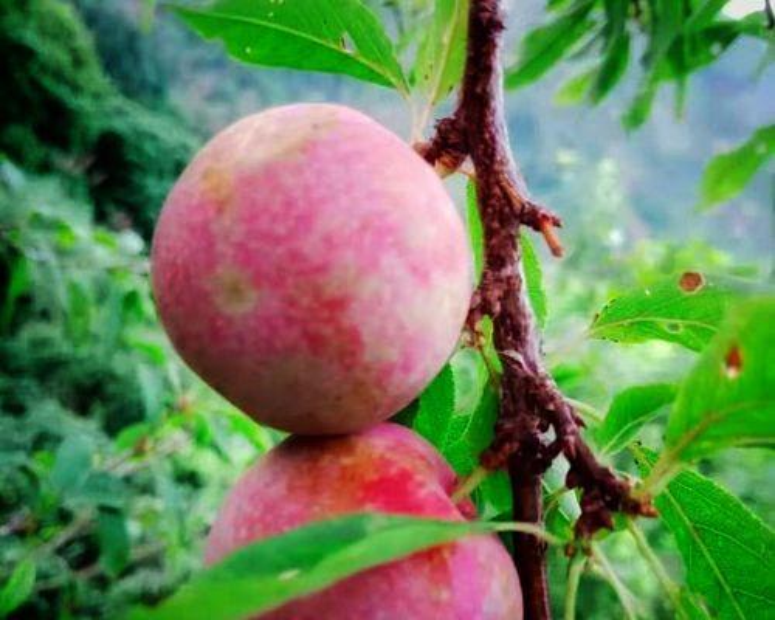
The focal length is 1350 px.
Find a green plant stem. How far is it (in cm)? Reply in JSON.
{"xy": [529, 530], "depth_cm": 19.3}
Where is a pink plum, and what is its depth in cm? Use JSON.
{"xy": [310, 268], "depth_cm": 18.2}
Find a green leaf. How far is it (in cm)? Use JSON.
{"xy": [670, 310], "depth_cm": 23.9}
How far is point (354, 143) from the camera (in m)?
0.192
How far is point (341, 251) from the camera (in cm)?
18.3
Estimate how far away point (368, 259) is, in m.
0.184
